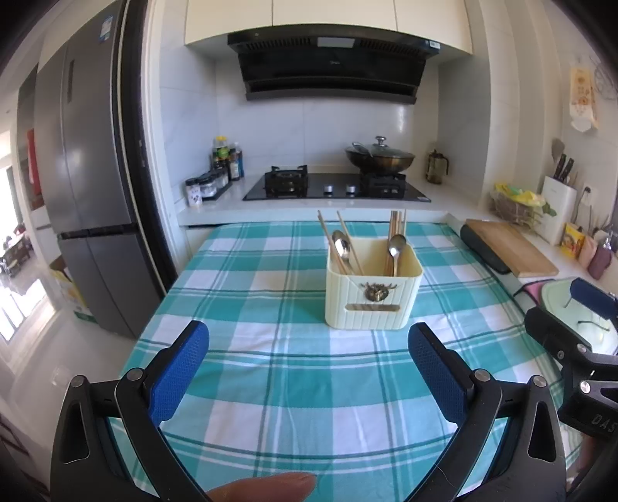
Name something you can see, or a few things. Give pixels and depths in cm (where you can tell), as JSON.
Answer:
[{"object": "cream ribbed utensil holder", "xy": [371, 295], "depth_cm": 36.9}, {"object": "fridge", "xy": [88, 193]}, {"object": "teal checked tablecloth", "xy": [270, 386], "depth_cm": 32.4}]

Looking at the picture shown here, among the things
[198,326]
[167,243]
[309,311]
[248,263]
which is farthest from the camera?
[167,243]

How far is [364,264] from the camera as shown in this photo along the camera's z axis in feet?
1.56

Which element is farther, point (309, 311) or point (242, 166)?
point (242, 166)

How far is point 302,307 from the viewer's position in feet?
1.56

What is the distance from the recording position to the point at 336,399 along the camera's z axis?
0.30 m

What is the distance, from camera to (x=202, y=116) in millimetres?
927

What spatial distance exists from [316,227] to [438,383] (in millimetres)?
723

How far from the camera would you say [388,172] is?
3.013ft

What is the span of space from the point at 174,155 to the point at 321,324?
79.9cm

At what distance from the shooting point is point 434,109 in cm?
104.4

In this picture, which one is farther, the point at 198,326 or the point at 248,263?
the point at 248,263

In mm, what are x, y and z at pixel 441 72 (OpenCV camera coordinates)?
(755, -1030, 873)

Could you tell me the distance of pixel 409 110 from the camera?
1.07 m

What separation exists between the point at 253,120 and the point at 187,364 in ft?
4.36

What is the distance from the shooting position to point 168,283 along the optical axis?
0.89 meters

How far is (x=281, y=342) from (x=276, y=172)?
848 mm

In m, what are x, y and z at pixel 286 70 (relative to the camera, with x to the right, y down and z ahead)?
(-0.098, -0.868, 0.868)
